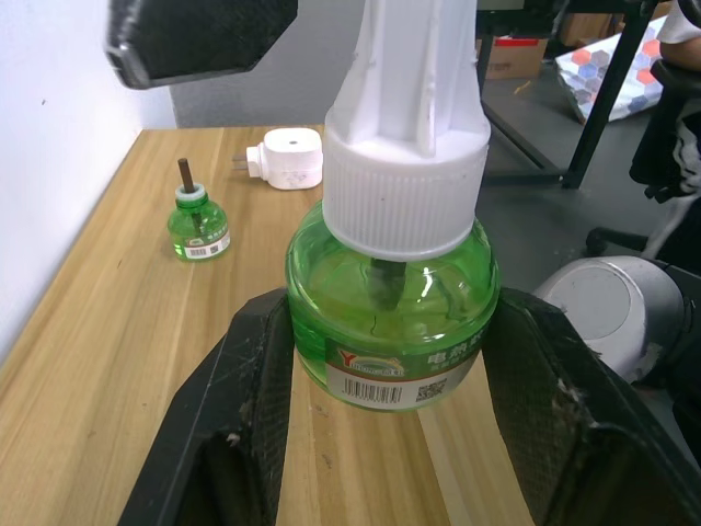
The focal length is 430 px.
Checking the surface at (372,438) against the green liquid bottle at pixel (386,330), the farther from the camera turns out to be the surface at (372,438).
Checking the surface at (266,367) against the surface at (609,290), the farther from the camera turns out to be the surface at (609,290).
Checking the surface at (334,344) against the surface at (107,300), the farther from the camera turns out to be the surface at (107,300).
